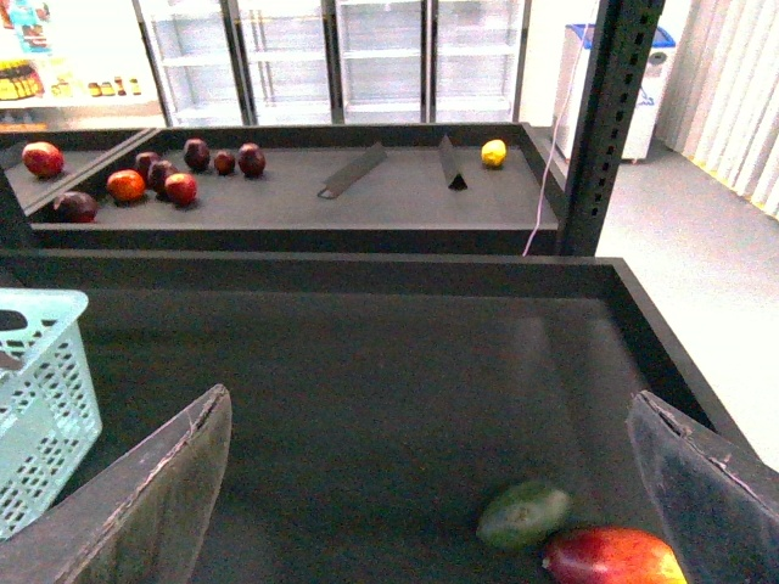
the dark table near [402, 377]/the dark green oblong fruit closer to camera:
The dark green oblong fruit
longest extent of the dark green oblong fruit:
9.0 centimeters
